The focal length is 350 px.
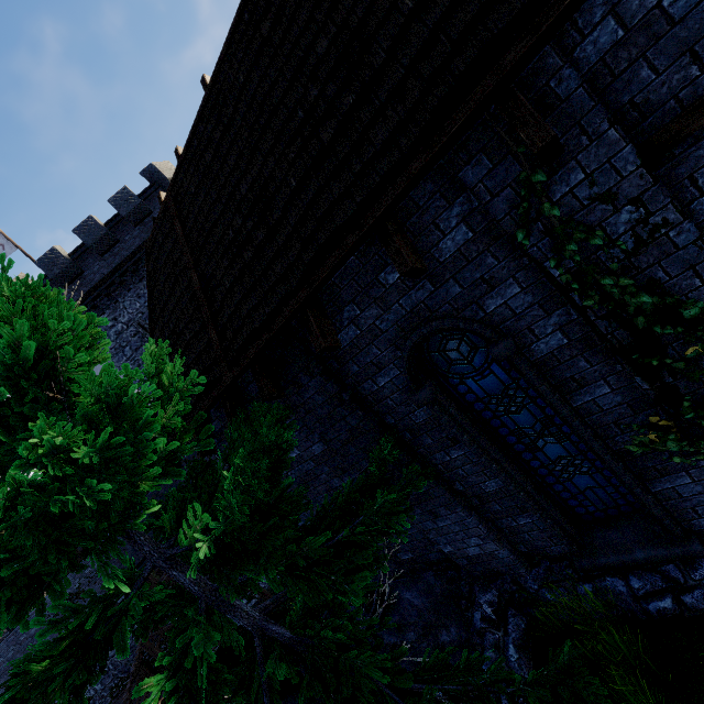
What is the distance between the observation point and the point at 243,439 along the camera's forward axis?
388 cm

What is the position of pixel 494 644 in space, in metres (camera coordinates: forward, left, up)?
(5.15, -2.08, -4.27)

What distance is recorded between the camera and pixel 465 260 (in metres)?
3.63

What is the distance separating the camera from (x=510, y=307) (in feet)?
12.2

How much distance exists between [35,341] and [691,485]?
6498 millimetres

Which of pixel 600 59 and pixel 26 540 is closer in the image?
pixel 26 540

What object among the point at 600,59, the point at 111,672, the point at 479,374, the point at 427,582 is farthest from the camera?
the point at 111,672

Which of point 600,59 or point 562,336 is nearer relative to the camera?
point 600,59

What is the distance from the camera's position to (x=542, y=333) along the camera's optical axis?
374 centimetres

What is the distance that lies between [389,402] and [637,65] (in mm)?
3985

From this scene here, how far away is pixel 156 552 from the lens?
3332 millimetres

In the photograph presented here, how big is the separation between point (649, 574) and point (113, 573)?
6293 millimetres

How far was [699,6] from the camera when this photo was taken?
2.31 m

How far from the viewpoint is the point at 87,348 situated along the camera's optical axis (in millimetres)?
3262

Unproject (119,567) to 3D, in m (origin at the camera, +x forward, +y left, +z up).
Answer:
(21.72, 14.35, -13.27)

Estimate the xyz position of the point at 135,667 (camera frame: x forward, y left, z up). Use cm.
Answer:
(1923, 1181, -1722)

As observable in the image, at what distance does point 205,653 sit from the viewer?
3020 millimetres

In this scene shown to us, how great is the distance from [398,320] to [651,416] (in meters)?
2.90

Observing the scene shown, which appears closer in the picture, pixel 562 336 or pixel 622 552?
pixel 562 336

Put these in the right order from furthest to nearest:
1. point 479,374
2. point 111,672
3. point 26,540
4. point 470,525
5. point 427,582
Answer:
point 111,672 → point 427,582 → point 470,525 → point 479,374 → point 26,540

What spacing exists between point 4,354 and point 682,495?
6.62 m

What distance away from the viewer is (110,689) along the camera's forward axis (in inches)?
850

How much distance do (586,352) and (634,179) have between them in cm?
167
